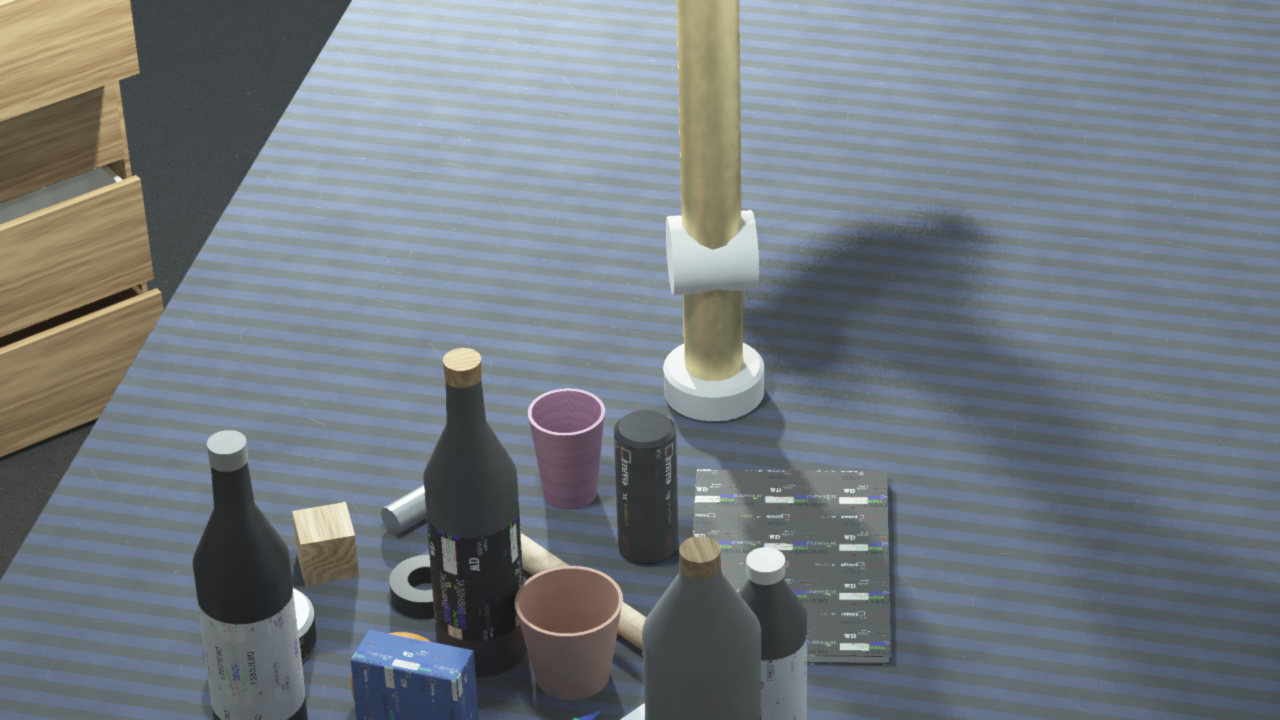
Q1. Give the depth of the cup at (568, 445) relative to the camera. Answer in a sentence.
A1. The distance from the camera to the cup at (568, 445) is 2.90 m.

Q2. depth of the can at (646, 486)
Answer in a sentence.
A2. The can at (646, 486) is at a depth of 2.83 m.

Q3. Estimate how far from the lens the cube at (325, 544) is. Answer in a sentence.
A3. The camera's distance to the cube at (325, 544) comes out to 2.86 m.

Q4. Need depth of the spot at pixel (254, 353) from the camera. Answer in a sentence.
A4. The distance from the camera to the spot at pixel (254, 353) is 3.16 m.

